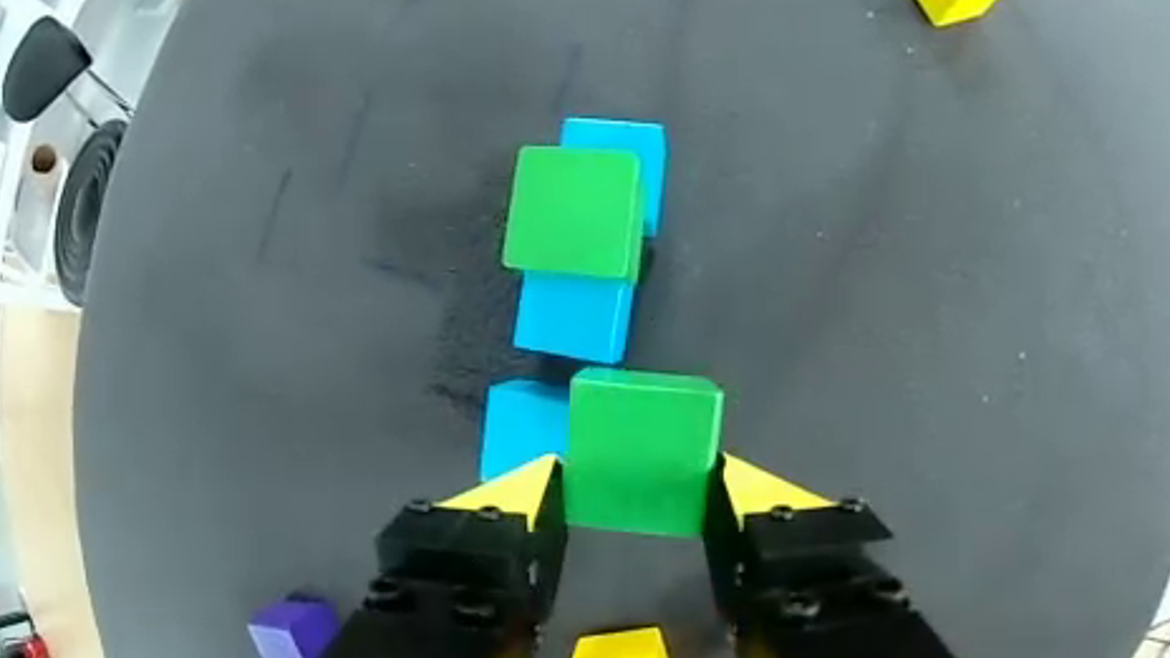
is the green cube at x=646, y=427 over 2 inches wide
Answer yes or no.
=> no
